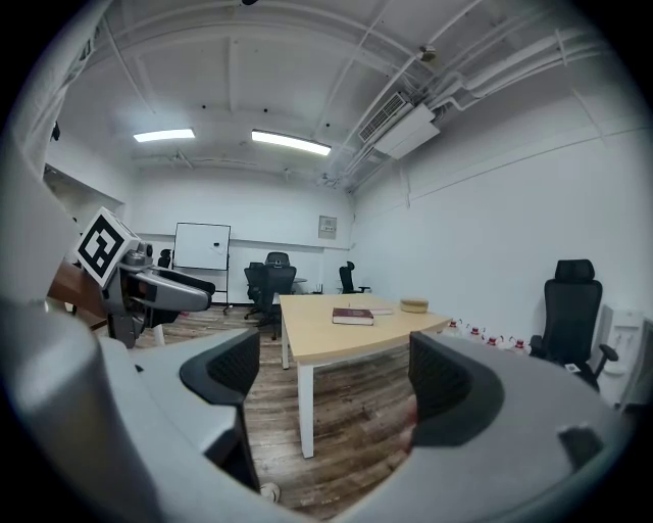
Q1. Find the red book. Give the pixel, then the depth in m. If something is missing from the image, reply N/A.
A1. (x=352, y=316), 0.79 metres

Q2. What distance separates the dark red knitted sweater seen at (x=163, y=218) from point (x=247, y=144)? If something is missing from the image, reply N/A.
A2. N/A

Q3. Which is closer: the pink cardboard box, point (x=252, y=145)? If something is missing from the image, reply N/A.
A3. N/A

